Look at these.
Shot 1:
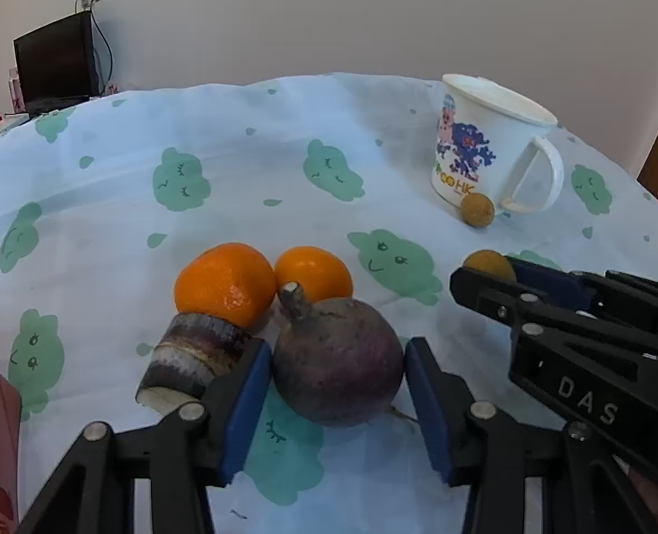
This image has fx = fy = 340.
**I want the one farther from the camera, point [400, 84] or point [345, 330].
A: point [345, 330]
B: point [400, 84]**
B

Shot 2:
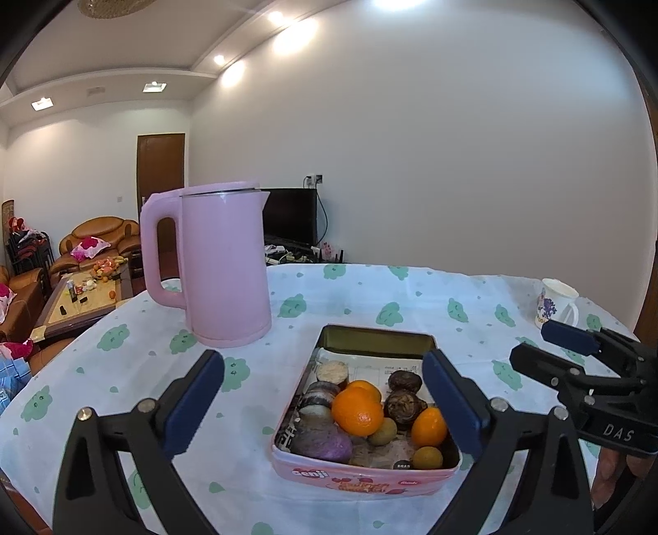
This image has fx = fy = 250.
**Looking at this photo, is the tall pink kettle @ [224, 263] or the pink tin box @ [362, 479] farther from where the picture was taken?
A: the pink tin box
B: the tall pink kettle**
B

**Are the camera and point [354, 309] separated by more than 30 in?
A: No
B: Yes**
A

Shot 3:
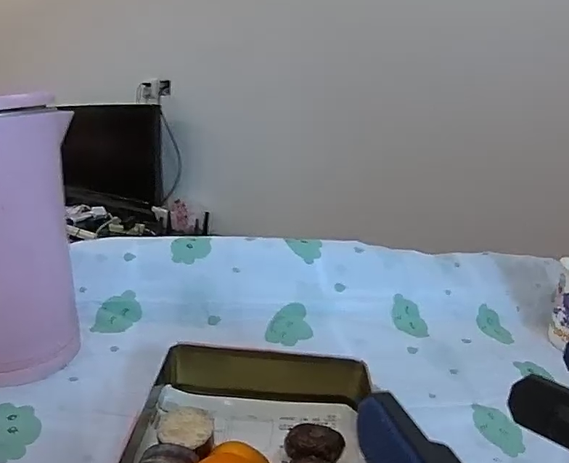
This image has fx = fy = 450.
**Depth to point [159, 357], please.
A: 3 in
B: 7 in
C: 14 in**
C

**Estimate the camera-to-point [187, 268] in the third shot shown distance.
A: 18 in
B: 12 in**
A

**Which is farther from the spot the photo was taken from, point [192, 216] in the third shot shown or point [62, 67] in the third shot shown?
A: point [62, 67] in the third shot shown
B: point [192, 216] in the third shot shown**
A

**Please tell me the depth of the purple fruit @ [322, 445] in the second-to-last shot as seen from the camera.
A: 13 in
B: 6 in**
B

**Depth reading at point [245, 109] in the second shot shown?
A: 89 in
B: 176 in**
A

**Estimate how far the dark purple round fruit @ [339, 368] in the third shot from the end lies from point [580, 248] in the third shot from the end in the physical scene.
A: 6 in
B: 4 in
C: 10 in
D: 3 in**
C

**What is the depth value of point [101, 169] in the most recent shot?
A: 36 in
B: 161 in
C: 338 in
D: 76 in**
D

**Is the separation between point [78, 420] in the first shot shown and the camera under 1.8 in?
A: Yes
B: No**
B

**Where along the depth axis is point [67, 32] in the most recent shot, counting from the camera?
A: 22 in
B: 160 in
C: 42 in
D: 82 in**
D

